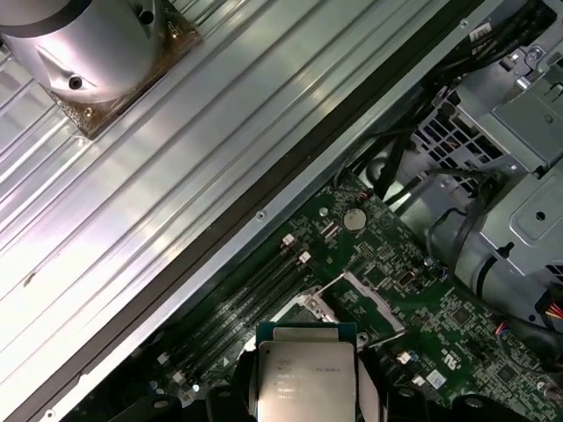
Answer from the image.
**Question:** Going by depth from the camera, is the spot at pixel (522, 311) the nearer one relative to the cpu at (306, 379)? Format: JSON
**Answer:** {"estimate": false}

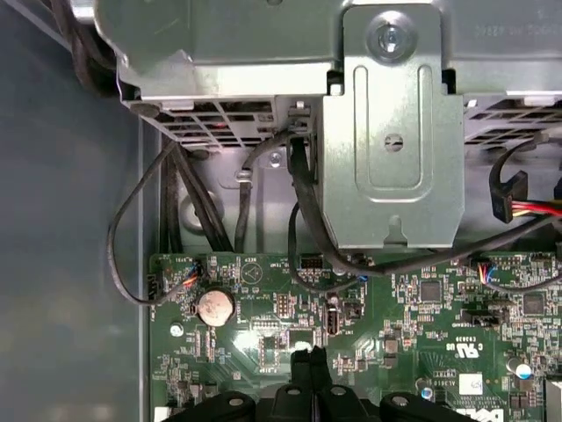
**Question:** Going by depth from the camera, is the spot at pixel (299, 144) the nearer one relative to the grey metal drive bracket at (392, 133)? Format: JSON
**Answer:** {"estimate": false}

